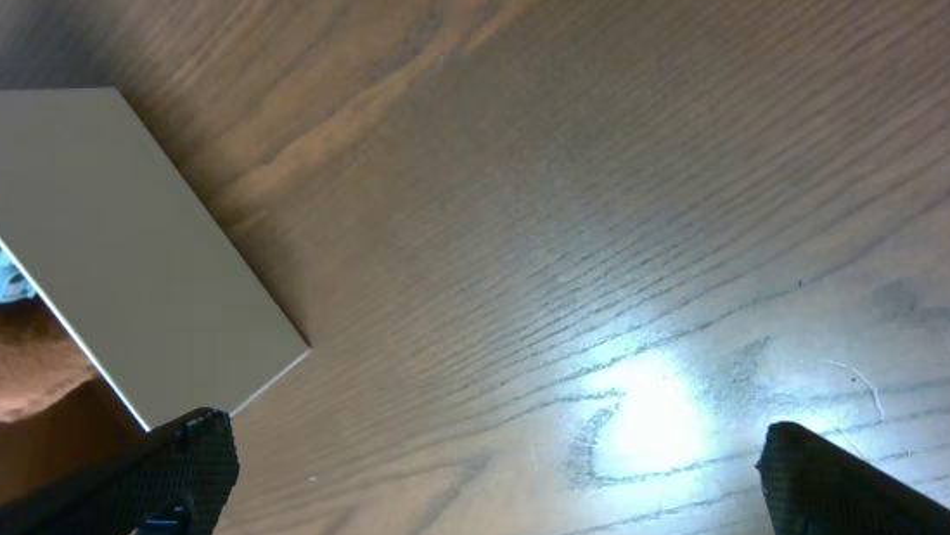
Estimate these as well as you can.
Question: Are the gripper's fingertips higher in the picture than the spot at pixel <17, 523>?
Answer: yes

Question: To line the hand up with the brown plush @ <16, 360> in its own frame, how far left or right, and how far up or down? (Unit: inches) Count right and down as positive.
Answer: (-10.2, 4.2)

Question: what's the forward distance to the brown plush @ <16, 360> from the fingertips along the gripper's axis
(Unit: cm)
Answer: 17.7

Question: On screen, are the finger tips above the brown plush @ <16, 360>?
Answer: no

